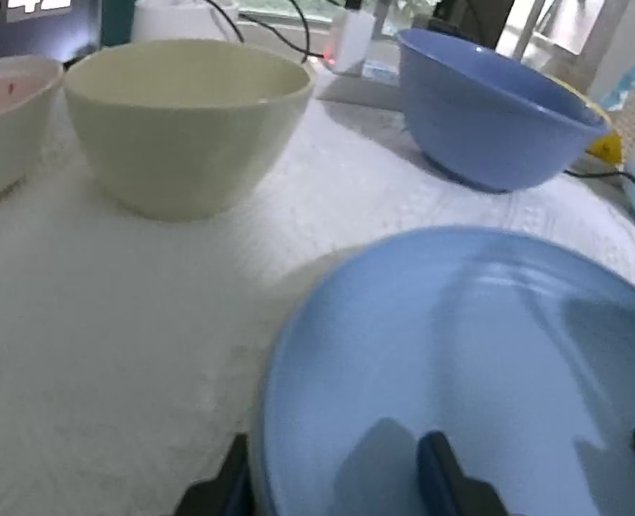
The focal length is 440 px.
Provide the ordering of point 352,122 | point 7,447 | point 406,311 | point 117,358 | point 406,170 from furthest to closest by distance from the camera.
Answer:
point 352,122, point 406,170, point 406,311, point 117,358, point 7,447

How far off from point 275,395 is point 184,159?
0.104m

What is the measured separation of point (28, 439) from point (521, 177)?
11.82 inches

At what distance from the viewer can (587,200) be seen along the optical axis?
0.344 metres

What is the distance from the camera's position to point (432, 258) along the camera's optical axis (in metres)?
0.176

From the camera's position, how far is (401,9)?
1.788 m

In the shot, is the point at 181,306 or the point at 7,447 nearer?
the point at 7,447

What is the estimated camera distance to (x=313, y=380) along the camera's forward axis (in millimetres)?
125

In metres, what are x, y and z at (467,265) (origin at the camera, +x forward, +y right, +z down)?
(0.181, 0.064, 0.002)

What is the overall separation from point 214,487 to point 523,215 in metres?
0.273

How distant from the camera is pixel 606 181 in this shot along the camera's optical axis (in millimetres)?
394

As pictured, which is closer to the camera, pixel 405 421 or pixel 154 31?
pixel 405 421

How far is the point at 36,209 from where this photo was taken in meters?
0.189

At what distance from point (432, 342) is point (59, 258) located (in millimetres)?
158

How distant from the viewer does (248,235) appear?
0.203m

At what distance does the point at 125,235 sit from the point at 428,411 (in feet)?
0.486

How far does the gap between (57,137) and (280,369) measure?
23.5cm

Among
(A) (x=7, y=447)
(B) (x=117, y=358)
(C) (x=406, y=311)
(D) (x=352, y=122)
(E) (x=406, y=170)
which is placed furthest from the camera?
(D) (x=352, y=122)

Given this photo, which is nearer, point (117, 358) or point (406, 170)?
point (117, 358)

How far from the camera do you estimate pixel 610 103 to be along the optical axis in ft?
1.518

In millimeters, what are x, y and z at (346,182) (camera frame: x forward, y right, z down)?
(260, 17, -45)

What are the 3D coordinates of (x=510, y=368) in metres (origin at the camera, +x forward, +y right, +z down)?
(0.154, 0.074, 0.041)

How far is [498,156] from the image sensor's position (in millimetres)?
255
